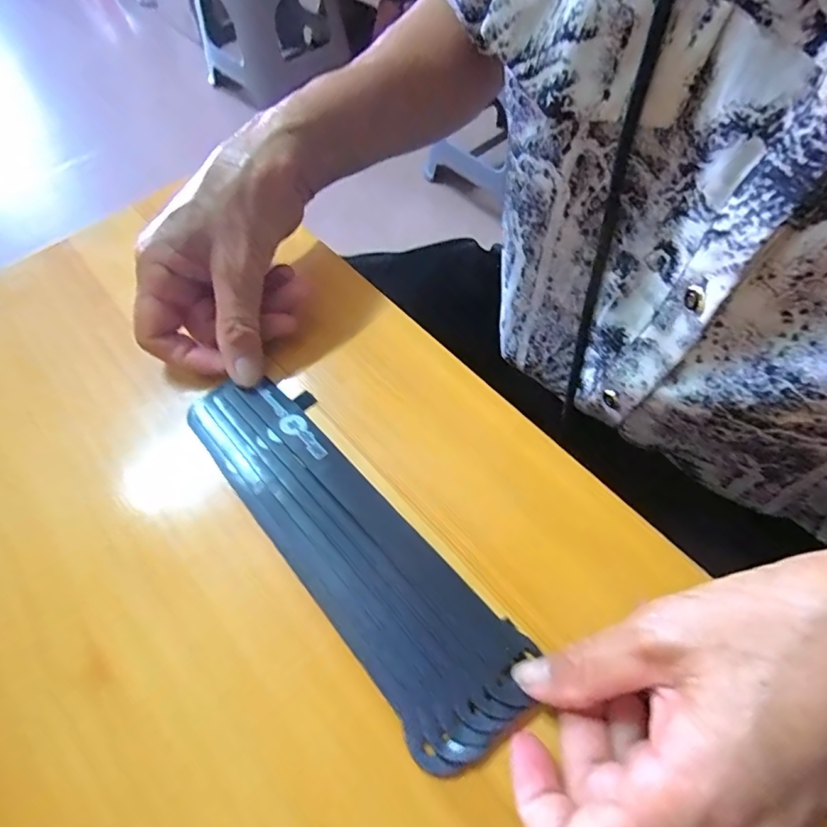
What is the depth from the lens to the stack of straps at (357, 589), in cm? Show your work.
Opposite edges: (227, 383), (482, 759)
Actual size across the view ≈ 20.7 cm
Size in pixels = √((482 - 227)² + (759 - 383)²) = 454 px
Focal length ≈ 500 px
Distance = focal length · actual size / size in pixels = 500 · 20.7 / 454 = 22.8 cm
